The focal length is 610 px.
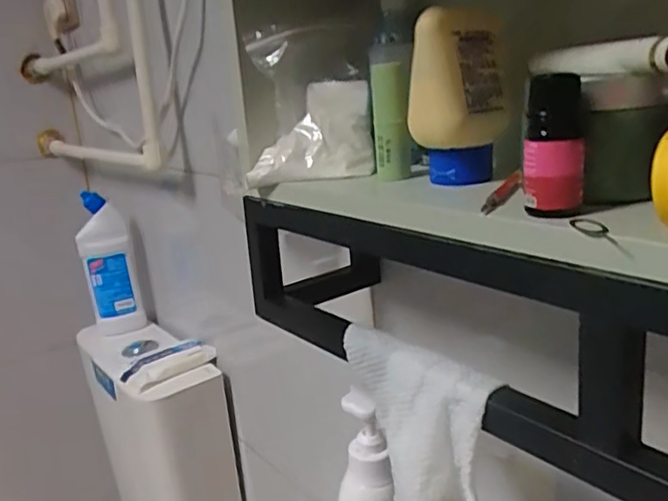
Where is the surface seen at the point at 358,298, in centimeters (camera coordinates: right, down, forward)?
(2.2, 4.3, 54.4)

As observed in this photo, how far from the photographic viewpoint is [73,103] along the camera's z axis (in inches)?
46.35

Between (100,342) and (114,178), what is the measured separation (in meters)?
0.301

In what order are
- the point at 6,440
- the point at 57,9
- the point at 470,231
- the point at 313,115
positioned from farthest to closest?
the point at 6,440, the point at 57,9, the point at 313,115, the point at 470,231

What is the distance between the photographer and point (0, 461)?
1438mm

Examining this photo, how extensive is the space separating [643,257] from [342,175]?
0.755ft

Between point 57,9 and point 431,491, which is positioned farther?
point 57,9

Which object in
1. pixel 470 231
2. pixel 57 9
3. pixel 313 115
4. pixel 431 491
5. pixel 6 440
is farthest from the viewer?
pixel 6 440

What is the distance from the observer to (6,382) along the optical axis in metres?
1.383

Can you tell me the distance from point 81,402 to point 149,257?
19.72 inches

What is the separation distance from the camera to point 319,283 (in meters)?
0.528

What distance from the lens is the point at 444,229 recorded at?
30.9 cm

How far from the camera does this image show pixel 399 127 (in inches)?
15.01

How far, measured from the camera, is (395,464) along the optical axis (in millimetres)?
359

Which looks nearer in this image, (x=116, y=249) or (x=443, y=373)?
(x=443, y=373)

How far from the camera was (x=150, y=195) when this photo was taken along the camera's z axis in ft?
3.405

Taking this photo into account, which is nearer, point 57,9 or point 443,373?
point 443,373

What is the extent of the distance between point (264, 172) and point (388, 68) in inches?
4.67

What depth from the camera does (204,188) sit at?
0.852 meters

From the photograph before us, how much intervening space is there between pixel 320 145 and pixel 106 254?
2.392 ft

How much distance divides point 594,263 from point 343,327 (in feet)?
0.661

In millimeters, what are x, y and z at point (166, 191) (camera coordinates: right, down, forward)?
(-274, -96, 988)

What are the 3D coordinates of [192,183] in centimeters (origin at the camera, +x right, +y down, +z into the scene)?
(-20.4, -9.6, 87.1)
